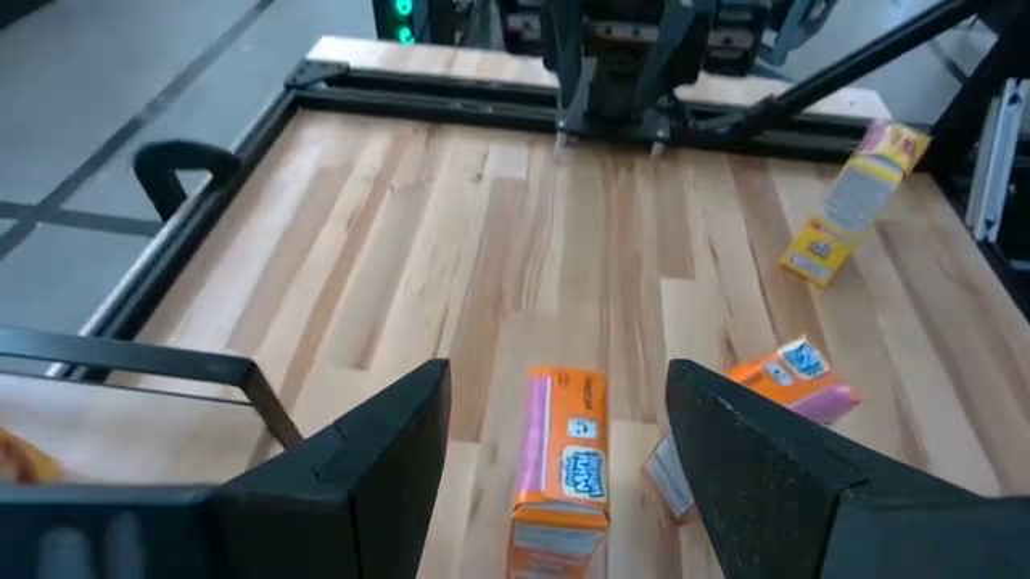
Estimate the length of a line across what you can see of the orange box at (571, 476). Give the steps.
True size ≈ 3.7 cm
Opposite edges: (519, 470), (607, 481)
Size in the image = √((607 - 519)² + (481 - 470)²) = 89 px
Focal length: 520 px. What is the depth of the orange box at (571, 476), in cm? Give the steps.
Depth = focal length × true size / size in the image = 520 × 3.7 / 89 = 21.6 cm
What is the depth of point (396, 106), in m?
0.60
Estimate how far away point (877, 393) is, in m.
0.40
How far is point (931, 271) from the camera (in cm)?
48.3
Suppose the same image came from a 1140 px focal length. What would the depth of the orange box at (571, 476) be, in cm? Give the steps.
Depth = focal length × true size / size in the image = 1140 × 3.7 / 89 = 47.4 cm
